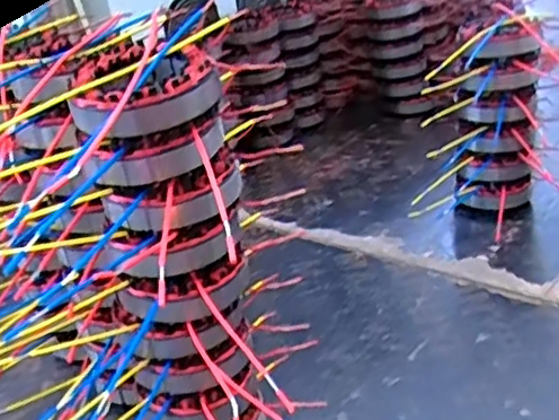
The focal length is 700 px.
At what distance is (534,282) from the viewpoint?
650mm

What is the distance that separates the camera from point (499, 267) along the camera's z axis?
0.680 meters

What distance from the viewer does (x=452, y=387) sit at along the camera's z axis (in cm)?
54.5

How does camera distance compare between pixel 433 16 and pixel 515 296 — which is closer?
pixel 515 296

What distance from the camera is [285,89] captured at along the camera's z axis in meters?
1.057

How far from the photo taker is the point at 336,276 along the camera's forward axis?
70.6 cm

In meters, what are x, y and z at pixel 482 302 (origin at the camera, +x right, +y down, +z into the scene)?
(0.186, 0.084, 0.632)

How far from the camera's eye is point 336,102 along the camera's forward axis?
1134mm

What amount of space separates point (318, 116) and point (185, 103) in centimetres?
72.4

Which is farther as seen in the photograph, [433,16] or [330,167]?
[433,16]

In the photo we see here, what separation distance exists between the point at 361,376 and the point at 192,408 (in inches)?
6.21

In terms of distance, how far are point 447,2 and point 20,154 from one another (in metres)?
0.791

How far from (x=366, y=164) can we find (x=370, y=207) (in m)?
0.132

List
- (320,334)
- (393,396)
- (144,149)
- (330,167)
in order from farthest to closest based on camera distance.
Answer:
(330,167), (320,334), (393,396), (144,149)

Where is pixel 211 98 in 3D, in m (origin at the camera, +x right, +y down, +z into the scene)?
(-0.040, -0.065, 0.413)

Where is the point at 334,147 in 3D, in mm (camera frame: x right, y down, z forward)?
(80, -91, 1018)

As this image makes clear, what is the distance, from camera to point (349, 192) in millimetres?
880

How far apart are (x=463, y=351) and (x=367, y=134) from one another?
1.683 feet

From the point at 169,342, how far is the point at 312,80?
2.235 feet

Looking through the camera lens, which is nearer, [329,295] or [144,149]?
[144,149]

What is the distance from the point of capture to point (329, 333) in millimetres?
629

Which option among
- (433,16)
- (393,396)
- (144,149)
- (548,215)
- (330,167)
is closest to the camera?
(144,149)

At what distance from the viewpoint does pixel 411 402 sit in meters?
0.537
